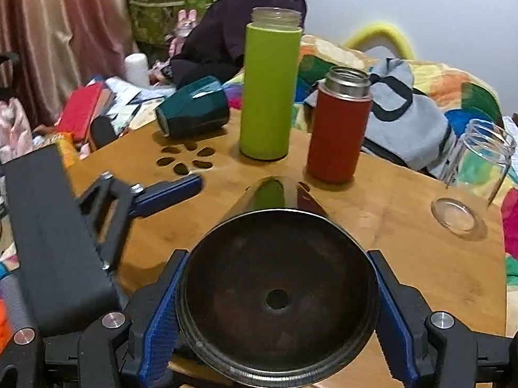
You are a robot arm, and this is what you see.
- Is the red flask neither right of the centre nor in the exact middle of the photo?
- no
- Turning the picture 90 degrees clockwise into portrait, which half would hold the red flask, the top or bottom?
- bottom
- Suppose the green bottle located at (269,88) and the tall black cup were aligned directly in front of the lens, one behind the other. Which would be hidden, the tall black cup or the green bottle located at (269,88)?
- the green bottle
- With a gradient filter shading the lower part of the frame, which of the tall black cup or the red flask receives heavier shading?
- the tall black cup
